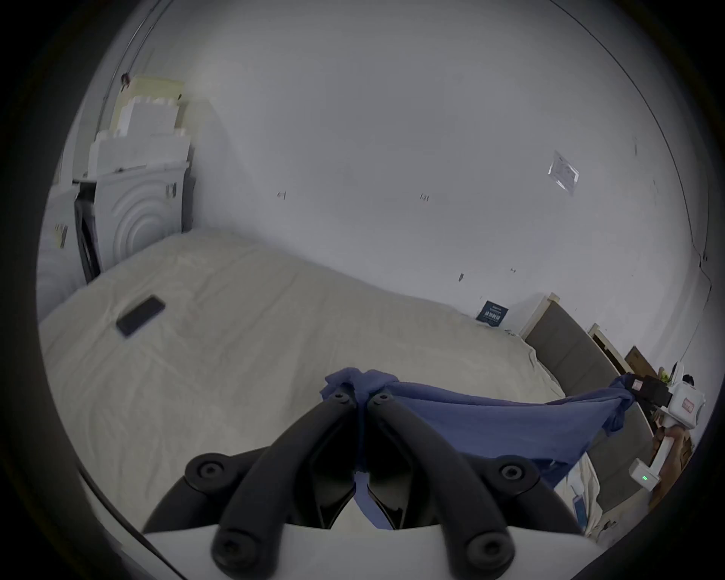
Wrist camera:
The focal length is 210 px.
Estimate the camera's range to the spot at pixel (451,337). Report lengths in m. 0.836 metres
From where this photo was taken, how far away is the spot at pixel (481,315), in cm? 112.6 centimetres
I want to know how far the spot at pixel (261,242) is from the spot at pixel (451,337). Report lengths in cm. 105.0 centimetres
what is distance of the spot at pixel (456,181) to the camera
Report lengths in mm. 829 millimetres
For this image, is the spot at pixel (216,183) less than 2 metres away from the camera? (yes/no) yes
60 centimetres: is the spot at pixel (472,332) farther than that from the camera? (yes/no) yes
